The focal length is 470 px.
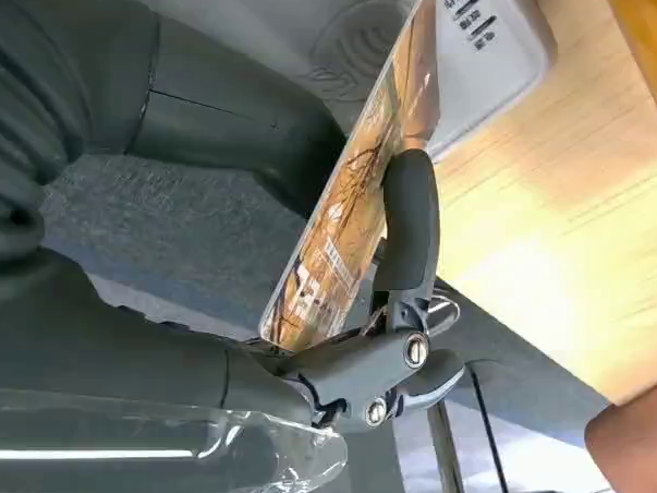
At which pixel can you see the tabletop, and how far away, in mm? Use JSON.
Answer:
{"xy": [580, 235], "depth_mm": 247}

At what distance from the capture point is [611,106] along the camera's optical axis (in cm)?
18.8

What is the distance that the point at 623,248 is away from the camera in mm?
261

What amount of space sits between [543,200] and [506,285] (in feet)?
0.225

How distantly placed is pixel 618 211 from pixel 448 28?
16.9cm

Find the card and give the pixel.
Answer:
[351,217]

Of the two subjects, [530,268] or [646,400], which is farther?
[646,400]

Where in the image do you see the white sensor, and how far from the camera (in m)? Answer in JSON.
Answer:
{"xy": [483, 55], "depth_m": 0.131}

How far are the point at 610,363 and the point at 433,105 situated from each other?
1.132ft

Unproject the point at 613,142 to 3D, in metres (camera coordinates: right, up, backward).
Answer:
(0.129, 0.047, -0.202)

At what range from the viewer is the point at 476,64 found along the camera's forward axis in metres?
0.133

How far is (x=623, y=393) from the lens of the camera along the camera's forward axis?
1.423 ft

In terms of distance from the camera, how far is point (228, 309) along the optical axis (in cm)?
163.7

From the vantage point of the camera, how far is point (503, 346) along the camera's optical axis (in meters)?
2.027

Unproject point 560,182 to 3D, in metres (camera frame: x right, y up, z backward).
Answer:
(0.112, 0.031, -0.217)

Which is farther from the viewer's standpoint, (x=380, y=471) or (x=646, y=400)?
(x=380, y=471)

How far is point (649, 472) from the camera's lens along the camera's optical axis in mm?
428

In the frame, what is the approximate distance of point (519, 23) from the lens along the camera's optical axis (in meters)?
0.125

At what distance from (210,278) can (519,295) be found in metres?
1.309
